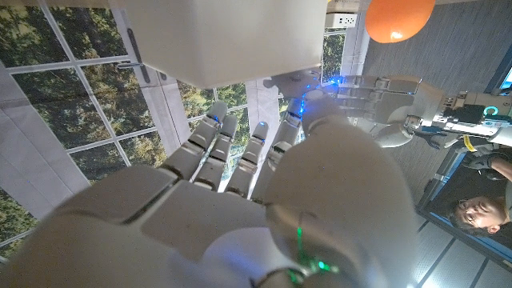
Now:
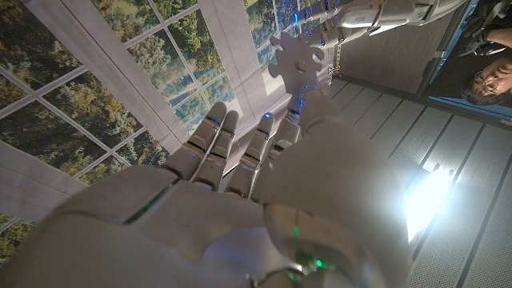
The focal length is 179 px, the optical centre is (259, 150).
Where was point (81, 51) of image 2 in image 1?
[158, 118]
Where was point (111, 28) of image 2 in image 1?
[184, 109]
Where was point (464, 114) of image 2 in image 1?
[466, 241]
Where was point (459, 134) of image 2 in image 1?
[461, 262]
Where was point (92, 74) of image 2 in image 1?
[157, 133]
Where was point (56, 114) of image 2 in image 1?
[120, 153]
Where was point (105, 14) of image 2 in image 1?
[184, 100]
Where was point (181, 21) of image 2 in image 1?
[231, 112]
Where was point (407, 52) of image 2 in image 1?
[410, 166]
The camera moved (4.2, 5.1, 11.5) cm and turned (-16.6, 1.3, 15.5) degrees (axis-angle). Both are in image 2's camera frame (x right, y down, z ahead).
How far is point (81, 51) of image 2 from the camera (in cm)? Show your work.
Same point in image 1: (158, 118)
Lens distortion: small, but non-square pixels can throw off triangulation
Depth by eye ≈ 41.9 cm
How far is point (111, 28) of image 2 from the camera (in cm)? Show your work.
Same point in image 1: (184, 109)
Lens distortion: small, but non-square pixels can throw off triangulation
Depth by eye ≈ 43.2 cm
